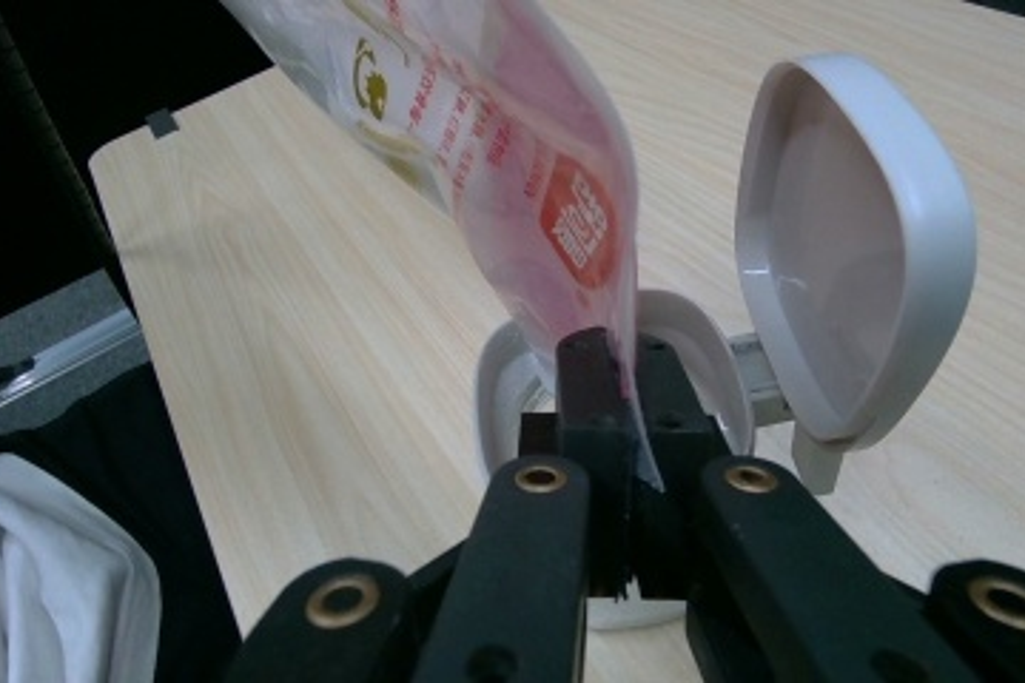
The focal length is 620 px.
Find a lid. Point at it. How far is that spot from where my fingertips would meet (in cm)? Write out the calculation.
Where the fingertips would meet: at (606, 377), depth ≈ 11.2 cm
Lid: at (852, 220), depth ≈ 12.3 cm
Ahead = object depth − fingertip depth = 12.3 − 11.2 = 1.1 cm
Right of the fingertips ≈ 5.0 cm
Down from the fingertips ≈ -3.1 cm
Straight-line distance = √(ahead² + right² + down²) = √(1.1² + 5.0² + (-3.1)²) = 6.0 cm
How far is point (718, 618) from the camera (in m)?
0.071
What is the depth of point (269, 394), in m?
0.328
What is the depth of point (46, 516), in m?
0.343
